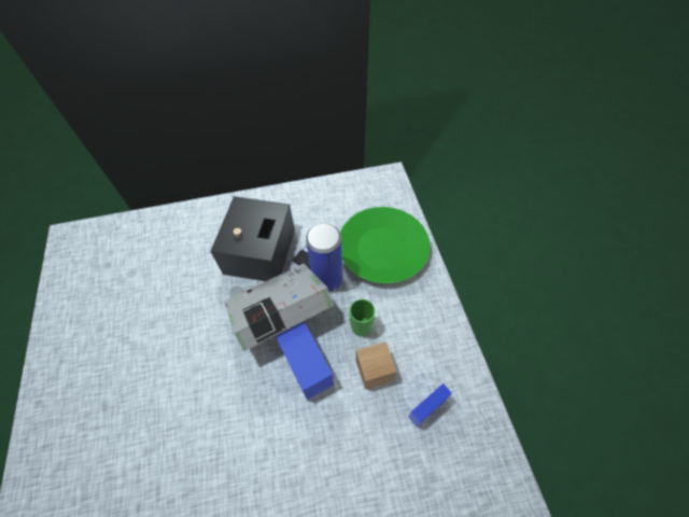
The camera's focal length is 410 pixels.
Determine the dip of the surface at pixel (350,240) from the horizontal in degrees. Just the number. 30
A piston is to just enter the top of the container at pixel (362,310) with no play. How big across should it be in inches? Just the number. 1.4
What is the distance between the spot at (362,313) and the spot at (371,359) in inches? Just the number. 3.6
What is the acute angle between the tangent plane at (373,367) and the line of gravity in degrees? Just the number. 90
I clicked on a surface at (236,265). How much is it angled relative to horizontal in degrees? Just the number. 90
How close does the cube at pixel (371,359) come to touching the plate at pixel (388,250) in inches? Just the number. 4.4
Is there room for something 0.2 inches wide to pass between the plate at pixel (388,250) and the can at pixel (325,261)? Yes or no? yes
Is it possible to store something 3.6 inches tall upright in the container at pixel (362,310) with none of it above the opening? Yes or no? no
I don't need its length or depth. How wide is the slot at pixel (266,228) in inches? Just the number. 0.8
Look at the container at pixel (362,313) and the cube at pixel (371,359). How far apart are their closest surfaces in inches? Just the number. 1.2
